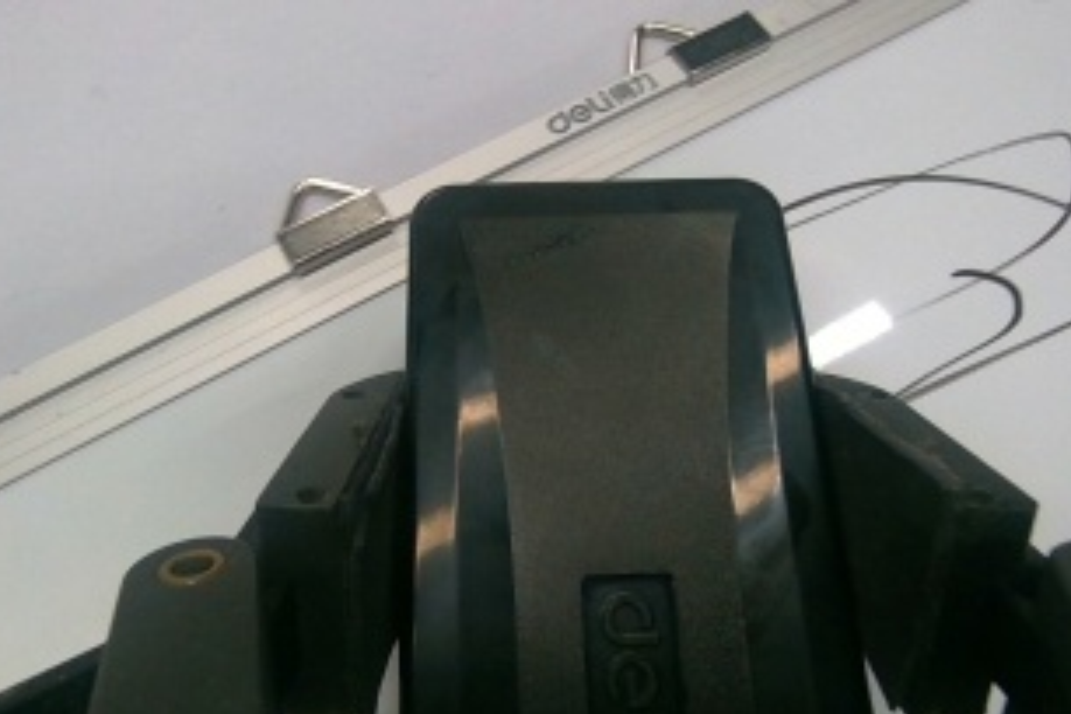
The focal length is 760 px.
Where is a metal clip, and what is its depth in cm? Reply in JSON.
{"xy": [351, 222], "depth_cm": 12.8}
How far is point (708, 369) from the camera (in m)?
0.082
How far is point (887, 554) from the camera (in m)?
0.071
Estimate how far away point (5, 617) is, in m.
0.112
